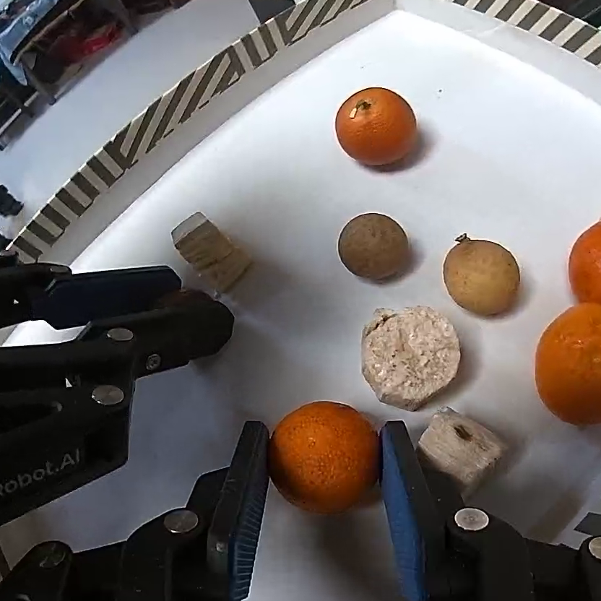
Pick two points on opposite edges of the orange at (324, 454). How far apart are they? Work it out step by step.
Actual span: about 3.0 cm
Endpoints: (324, 401), (324, 513)
Span in the image = 513 - 401 = 112 px
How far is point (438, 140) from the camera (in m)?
0.17
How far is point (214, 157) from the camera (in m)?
0.20
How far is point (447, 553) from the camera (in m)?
0.07
